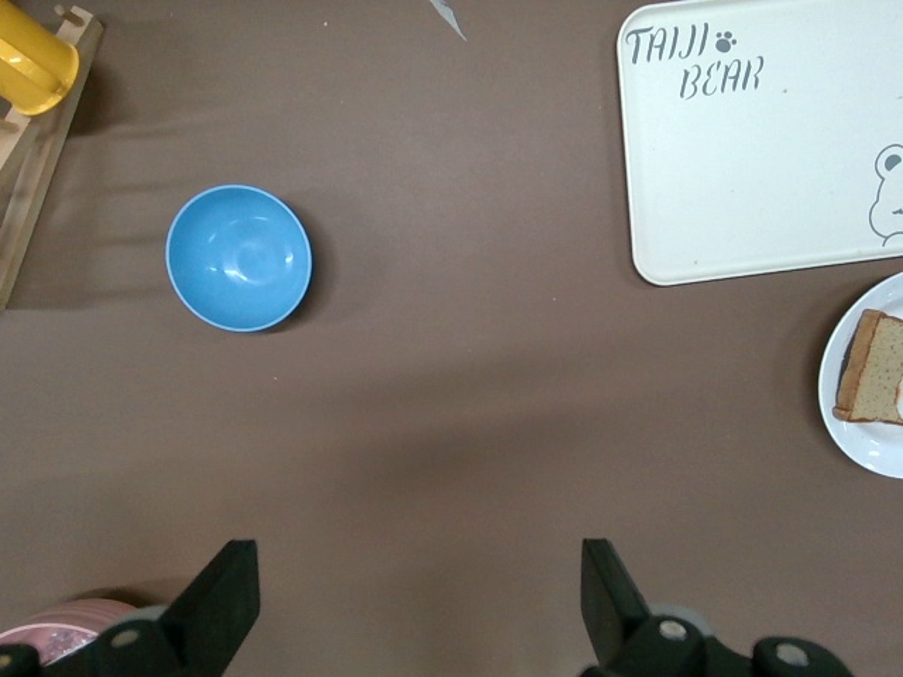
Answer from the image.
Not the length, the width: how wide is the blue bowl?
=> approx. 13.2 cm
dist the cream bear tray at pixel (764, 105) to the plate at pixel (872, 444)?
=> approx. 37.0 cm
